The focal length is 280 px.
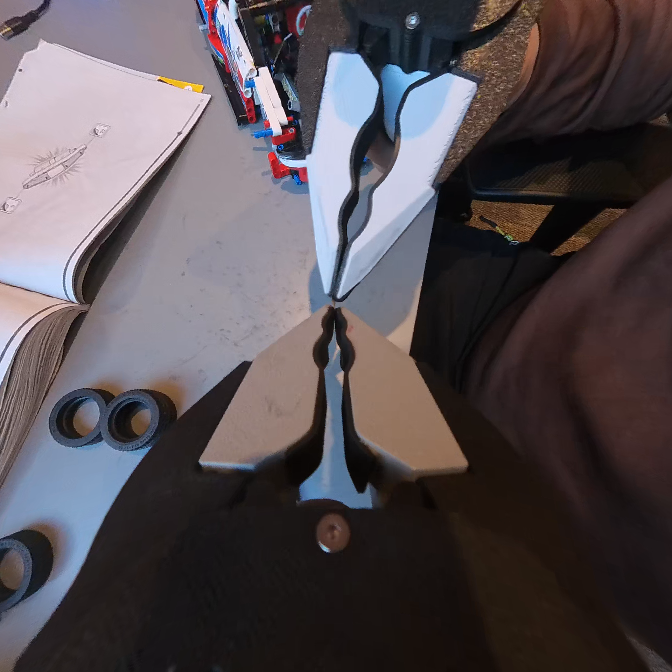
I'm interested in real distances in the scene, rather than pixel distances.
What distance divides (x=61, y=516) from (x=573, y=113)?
525mm

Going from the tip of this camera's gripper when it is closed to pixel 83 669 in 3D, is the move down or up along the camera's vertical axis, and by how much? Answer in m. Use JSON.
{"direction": "down", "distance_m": 0.058}

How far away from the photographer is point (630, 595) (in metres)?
0.180

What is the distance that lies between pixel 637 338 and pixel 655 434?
0.202ft

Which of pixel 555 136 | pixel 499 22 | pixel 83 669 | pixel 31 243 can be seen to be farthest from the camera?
pixel 555 136

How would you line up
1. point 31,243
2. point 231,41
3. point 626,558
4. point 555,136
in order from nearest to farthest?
point 626,558, point 31,243, point 231,41, point 555,136

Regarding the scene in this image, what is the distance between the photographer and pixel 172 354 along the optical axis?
0.236 metres

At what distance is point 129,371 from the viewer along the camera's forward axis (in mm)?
232

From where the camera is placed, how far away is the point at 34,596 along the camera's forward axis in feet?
0.635

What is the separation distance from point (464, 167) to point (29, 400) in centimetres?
44.4

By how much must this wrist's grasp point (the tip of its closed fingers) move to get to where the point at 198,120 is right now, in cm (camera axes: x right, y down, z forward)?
(-14.3, -21.1, 14.3)

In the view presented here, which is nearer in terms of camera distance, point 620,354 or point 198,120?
point 620,354

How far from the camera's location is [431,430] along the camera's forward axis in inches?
2.86

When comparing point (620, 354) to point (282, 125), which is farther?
point (282, 125)

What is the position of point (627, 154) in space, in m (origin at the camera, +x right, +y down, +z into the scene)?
(0.299, -0.186, 0.289)

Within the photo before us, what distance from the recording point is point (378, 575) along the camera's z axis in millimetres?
45

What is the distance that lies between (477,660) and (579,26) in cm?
34.6

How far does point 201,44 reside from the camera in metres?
0.320

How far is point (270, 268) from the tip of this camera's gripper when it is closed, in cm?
12.9

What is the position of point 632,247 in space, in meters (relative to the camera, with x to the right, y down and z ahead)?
(0.226, -0.067, 0.214)

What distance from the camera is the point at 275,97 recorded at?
25.0 centimetres

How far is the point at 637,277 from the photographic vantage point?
19.9 cm

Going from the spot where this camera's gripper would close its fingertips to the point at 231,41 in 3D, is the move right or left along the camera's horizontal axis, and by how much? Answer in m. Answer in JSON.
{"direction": "left", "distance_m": 0.096}

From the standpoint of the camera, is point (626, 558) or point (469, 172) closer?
point (626, 558)

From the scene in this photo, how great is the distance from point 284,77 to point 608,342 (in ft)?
1.153

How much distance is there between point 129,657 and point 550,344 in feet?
0.975

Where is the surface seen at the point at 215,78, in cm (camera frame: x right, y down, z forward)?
(-13.2, -28.2, 30.8)
